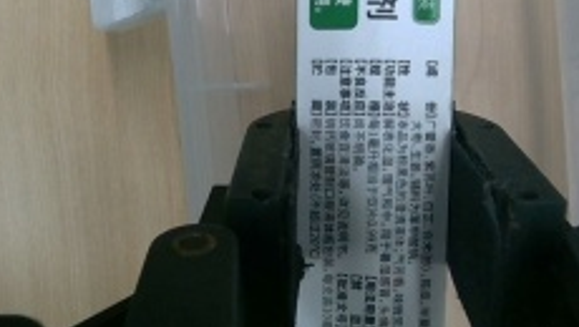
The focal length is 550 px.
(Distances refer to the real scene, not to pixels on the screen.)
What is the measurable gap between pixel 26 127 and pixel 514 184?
0.819 feet

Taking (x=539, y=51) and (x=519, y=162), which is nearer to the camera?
(x=519, y=162)

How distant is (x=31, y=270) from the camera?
278mm

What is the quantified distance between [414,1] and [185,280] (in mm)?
60

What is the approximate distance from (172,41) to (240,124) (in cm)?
10.2

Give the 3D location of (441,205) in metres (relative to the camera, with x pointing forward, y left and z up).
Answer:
(0.097, -0.027, -0.007)

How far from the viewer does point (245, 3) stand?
25.9 centimetres

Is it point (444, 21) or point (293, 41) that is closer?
point (444, 21)

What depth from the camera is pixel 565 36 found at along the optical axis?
258 millimetres

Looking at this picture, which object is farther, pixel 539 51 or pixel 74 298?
pixel 74 298

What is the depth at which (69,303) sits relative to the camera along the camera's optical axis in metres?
0.280

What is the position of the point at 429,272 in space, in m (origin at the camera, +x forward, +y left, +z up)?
(0.099, -0.025, -0.020)

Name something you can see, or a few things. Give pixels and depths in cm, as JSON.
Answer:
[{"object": "box", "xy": [373, 44], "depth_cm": 9.4}]

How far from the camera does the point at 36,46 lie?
10.39 inches

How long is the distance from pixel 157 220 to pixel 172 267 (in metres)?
0.213

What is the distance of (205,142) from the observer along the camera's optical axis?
17.1 cm

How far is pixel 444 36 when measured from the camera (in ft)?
0.303

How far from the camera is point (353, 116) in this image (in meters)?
0.096
